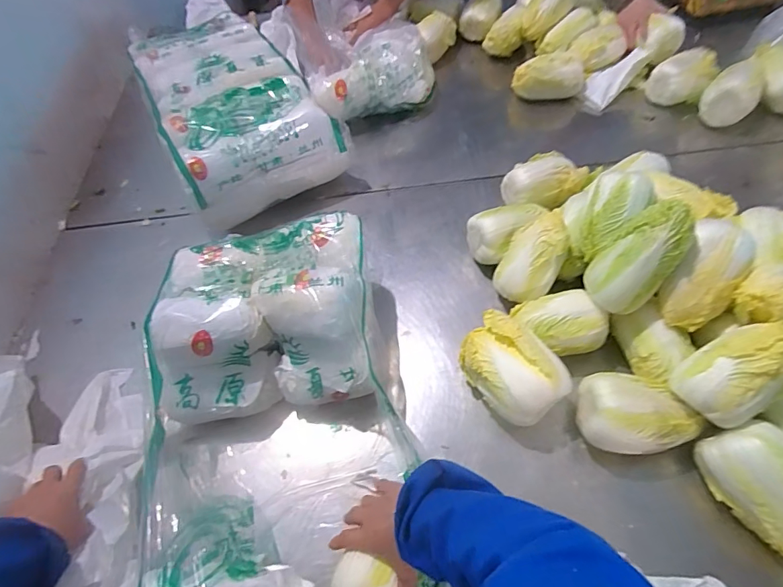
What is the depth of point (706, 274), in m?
0.61
